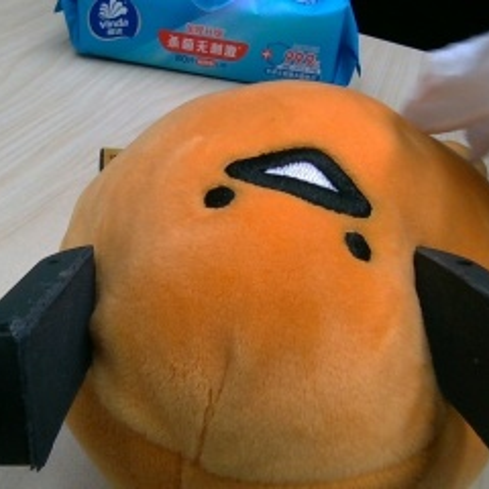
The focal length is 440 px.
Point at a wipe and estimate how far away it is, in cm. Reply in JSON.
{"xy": [235, 39], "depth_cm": 29.5}
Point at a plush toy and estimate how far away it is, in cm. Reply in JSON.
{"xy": [255, 219], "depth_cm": 7.7}
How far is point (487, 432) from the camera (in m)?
0.070
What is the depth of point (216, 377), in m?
0.071
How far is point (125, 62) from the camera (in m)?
0.323
